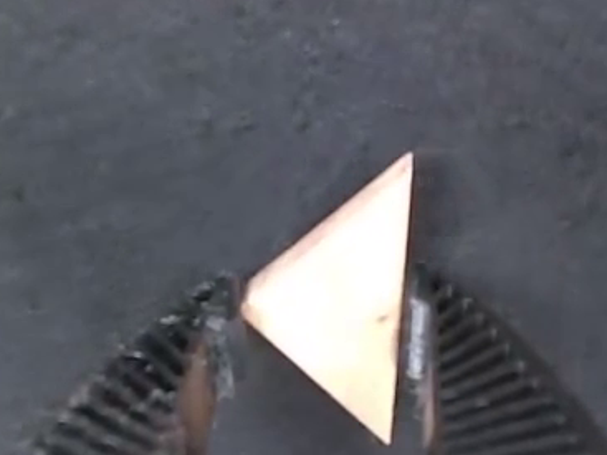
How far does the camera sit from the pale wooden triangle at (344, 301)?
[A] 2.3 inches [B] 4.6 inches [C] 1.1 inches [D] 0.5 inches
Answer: B
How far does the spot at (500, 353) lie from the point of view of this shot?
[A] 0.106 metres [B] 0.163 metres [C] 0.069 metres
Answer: A
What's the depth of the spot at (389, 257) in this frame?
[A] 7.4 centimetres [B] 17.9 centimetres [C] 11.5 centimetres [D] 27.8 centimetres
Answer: C
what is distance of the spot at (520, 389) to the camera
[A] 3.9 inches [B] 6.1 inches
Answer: A
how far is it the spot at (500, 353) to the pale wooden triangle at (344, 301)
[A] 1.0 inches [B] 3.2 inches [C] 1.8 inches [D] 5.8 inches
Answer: A
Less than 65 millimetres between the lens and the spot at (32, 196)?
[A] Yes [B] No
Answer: B
